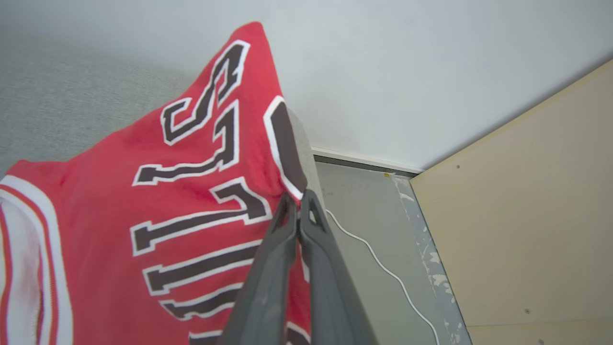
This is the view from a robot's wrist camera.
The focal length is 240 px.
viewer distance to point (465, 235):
82 cm
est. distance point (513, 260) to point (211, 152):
93 cm
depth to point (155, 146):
13 cm
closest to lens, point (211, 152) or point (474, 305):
point (211, 152)
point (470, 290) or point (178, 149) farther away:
point (470, 290)
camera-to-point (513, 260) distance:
70 cm
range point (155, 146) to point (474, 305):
101 cm
